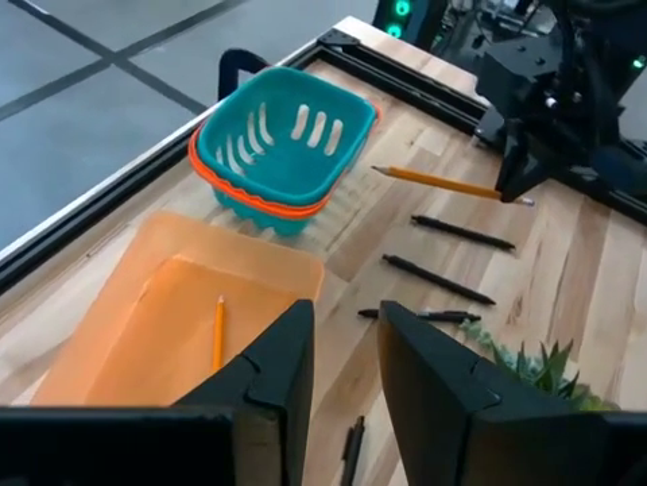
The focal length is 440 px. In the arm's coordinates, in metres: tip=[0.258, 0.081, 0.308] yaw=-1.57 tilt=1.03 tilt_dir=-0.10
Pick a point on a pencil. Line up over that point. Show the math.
Pencil: pixel (221, 304)
Going straight down, the gripper lands: below the picture
Offset right in the picture ≈ -0.056 m
Offset up in the picture ≈ 0.185 m
Picture right, in the arm's axes = (cos(yaw), sin(yaw)) = (cos(-1.57), sin(-1.57)) = (0.001, -1.000)
Picture up, in the arm's axes = (-sin(yaw), cos(yaw)) = (1.000, 0.001)
Move = offset right × picture right + offset up × picture up = -0.056 × (0.001, -1.000) + 0.185 × (1.000, 0.001) = (0.185, 0.056) m
New position = tip + move = (0.258, 0.081) + (0.185, 0.056) = (0.443, 0.137) m
Length of the move = √(0.185² + 0.056²) = 0.193 m
Lined up before moving (within 0.02 m)? 0.193 ≥ 0.02, so no
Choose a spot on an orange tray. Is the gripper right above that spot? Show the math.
Orange tray: pixel (135, 358)
Going straight down, the gripper lands: below the picture
Offset right in the picture ≈ -0.129 m
Offset up in the picture ≈ 0.121 m
Picture right, in the arm's axes = (cos(yaw), sin(yaw)) = (cos(-1.57), sin(-1.57)) = (0.001, -1.000)
Picture up, in the arm's axes = (-sin(yaw), cos(yaw)) = (1.000, 0.001)
Move = offset right × picture right + offset up × picture up = -0.129 × (0.001, -1.000) + 0.121 × (1.000, 0.001) = (0.121, 0.129) m
New position = tip + move = (0.258, 0.081) + (0.121, 0.129) = (0.379, 0.210) m
Length of the move = √(0.121² + 0.129²) = 0.177 m
Lined up (within 0.02 m)? 0.177 ≥ 0.02, so no
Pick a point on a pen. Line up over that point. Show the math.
Pen: pixel (401, 263)
Going straight down, the gripper lands: below the picture
Offset right in the picture ≈ 0.149 m
Offset up in the picture ≈ 0.261 m
Picture right, in the arm's axes = (cos(yaw), sin(yaw)) = (cos(-1.57), sin(-1.57)) = (0.001, -1.000)
Picture up, in the arm's axes = (-sin(yaw), cos(yaw)) = (1.000, 0.001)
Move = offset right × picture right + offset up × picture up = 0.149 × (0.001, -1.000) + 0.261 × (1.000, 0.001) = (0.261, -0.149) m
New position = tip + move = (0.258, 0.081) + (0.261, -0.149) = (0.519, -0.068) m
Length of the move = √(0.261² + (-0.149)²) = 0.301 m
Lined up before moving (within 0.02 m)? 0.301 ≥ 0.02, so no
